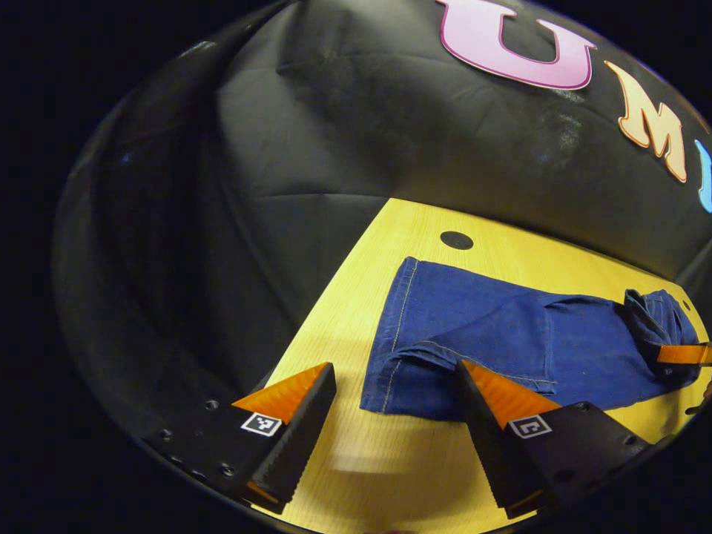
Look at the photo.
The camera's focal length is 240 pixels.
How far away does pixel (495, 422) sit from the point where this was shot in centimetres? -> 7 centimetres
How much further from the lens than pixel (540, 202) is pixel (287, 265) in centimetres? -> 20 centimetres
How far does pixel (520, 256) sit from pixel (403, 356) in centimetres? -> 28 centimetres
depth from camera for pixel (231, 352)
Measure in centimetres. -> 52 centimetres
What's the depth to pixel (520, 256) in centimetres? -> 30 centimetres
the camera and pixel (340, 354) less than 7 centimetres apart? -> No
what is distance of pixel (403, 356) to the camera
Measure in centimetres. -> 15 centimetres
